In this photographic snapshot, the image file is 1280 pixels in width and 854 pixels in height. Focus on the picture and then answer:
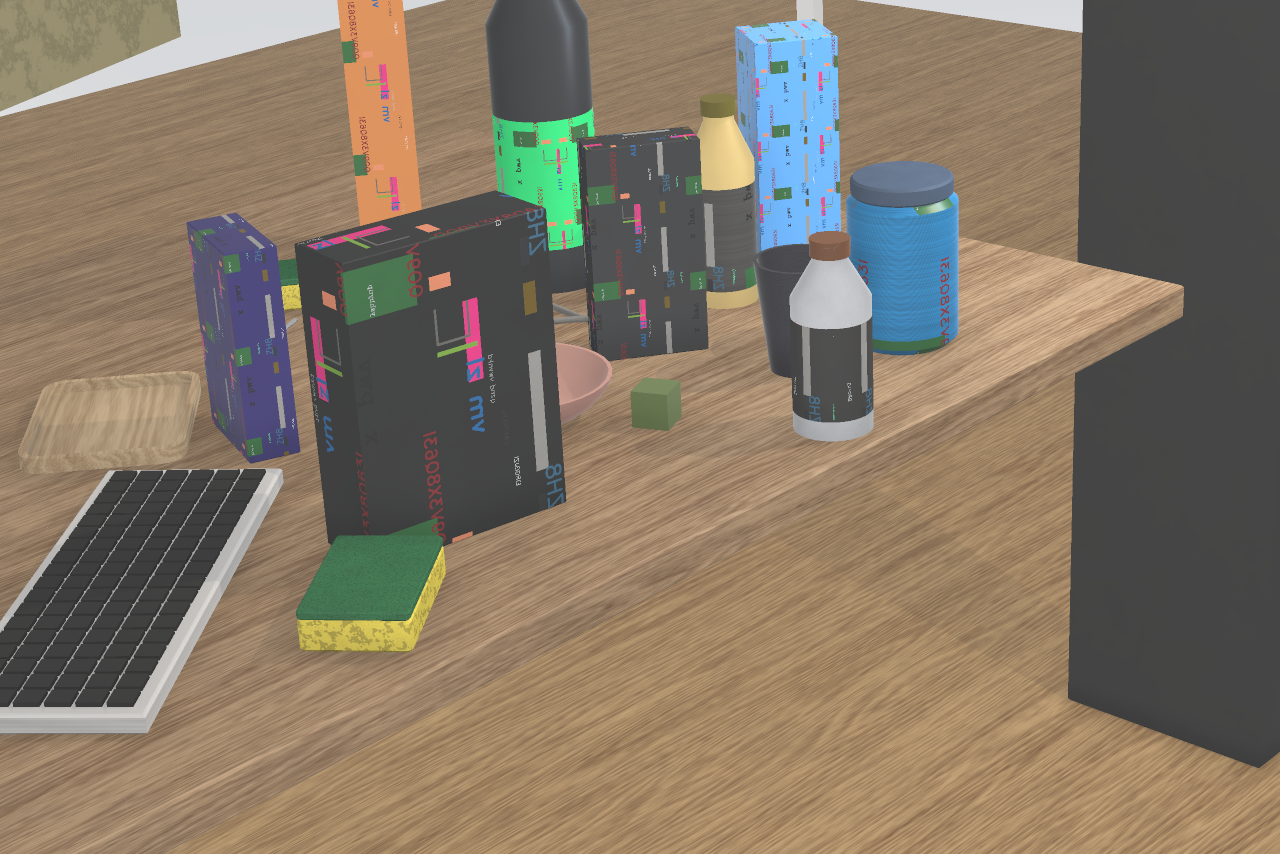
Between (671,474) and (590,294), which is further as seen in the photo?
(590,294)

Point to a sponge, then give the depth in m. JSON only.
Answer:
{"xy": [371, 594], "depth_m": 1.473}

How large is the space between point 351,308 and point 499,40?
556 millimetres

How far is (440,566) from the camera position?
1538 mm

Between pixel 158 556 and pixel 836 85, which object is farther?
pixel 836 85

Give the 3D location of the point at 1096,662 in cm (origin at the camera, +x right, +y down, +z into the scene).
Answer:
(61.7, 31.8, 318.0)

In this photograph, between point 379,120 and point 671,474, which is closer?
point 671,474

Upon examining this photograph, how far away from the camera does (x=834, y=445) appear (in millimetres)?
1723

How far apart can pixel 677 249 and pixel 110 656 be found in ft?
2.076

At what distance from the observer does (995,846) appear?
291.5 centimetres

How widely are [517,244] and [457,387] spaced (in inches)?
4.06

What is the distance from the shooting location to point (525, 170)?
6.639 feet

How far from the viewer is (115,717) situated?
1.377m

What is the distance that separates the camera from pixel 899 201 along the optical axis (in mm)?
1832

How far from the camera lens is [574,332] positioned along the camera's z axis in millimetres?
1971

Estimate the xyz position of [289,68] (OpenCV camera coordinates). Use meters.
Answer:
(-1.020, -1.043, 6.844)

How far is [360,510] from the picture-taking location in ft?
5.111

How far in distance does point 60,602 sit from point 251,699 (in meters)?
0.176
